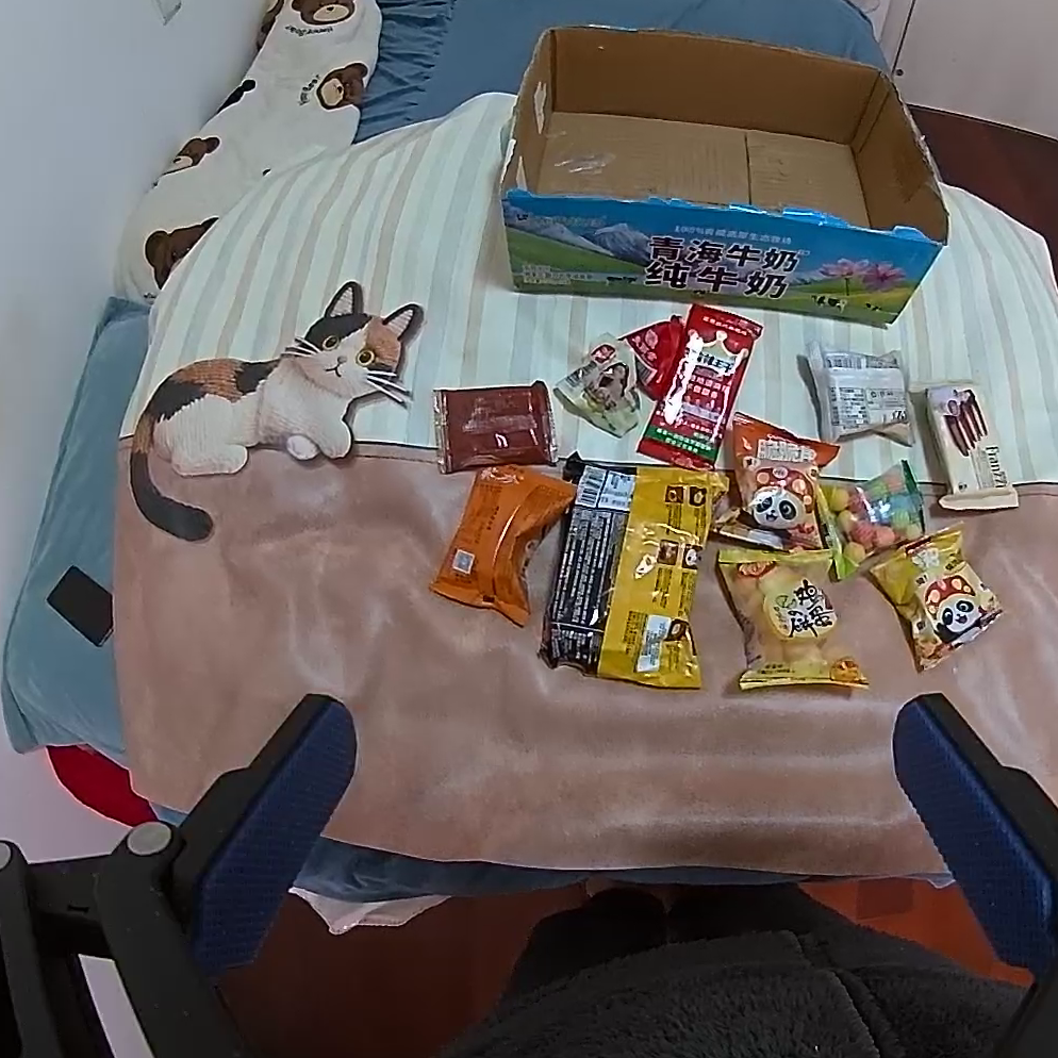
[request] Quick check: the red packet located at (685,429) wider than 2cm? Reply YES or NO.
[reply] YES
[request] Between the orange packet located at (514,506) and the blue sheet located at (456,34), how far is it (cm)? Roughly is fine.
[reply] 135
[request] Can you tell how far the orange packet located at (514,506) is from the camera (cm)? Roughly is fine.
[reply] 45
